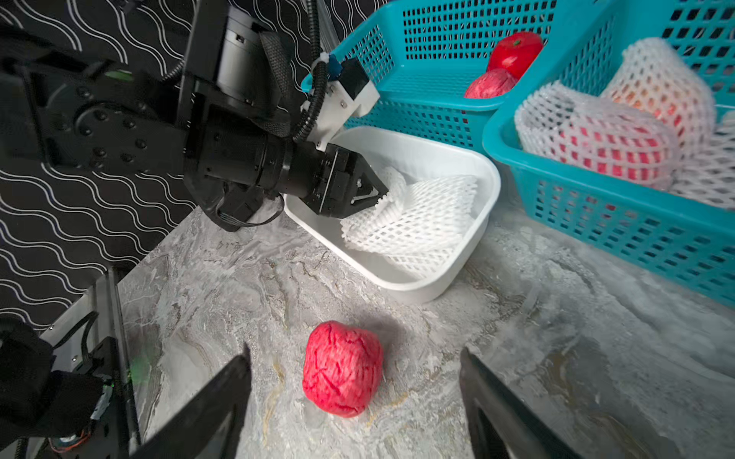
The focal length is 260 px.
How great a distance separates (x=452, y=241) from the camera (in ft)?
0.823

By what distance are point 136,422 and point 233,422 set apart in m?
0.367

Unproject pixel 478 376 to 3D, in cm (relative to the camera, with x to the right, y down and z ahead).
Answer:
(4.0, 4.7, 8.4)

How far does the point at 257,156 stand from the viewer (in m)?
0.207

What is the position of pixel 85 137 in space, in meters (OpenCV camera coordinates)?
(-0.163, -0.048, 0.154)

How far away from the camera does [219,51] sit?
16.1 centimetres

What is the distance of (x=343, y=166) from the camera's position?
0.802ft

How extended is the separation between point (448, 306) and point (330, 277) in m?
0.143

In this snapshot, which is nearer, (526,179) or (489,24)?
(526,179)

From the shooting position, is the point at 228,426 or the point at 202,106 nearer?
the point at 228,426

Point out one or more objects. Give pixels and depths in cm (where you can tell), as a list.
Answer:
- empty foam net (421, 222)
- apple (342, 369): 19.8 cm

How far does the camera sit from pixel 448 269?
212 mm

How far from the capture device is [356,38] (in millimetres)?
473

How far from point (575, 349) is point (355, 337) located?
0.568ft

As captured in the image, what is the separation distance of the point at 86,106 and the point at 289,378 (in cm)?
26.4

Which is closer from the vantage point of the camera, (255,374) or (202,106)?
(202,106)

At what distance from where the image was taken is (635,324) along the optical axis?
0.196 meters

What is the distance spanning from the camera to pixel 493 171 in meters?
0.242
